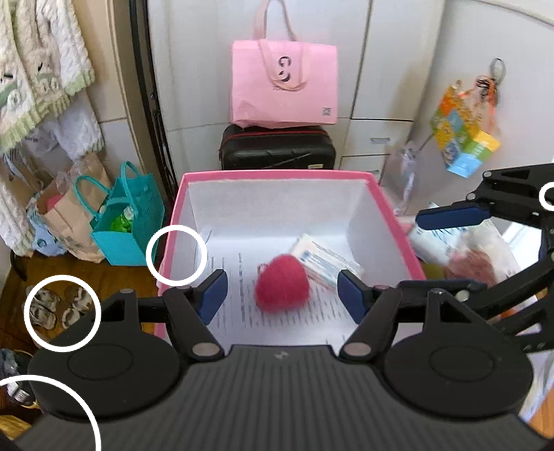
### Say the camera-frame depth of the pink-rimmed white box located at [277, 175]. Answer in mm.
264 mm.

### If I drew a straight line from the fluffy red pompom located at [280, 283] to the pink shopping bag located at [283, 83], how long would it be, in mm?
612 mm.

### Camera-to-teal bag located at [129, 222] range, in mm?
747 mm.

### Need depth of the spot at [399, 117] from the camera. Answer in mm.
984 mm.

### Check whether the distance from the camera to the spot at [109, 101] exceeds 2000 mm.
No.

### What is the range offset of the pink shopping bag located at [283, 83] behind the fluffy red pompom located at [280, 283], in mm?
422 mm.

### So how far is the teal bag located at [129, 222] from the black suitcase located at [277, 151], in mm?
533 mm.

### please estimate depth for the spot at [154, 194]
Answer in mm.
891 mm.

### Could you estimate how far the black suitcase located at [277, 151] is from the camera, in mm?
732 mm.

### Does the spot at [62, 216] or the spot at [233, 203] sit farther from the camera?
The spot at [62, 216].

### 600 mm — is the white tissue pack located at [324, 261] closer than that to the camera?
Yes.

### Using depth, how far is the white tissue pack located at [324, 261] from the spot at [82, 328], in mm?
260 mm.

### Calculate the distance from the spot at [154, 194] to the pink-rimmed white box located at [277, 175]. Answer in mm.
781 mm.

